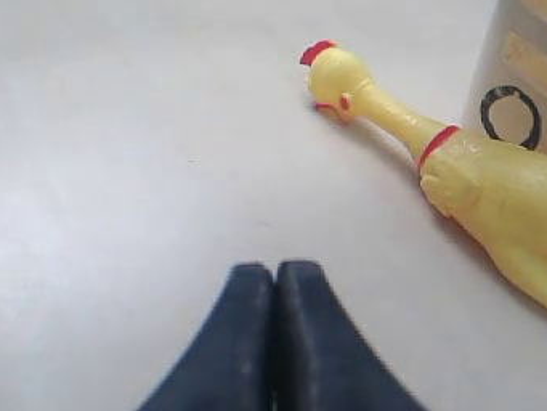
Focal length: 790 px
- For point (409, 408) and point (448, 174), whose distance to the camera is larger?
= point (448, 174)
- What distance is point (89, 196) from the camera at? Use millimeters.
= 552
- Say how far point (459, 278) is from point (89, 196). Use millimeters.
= 262
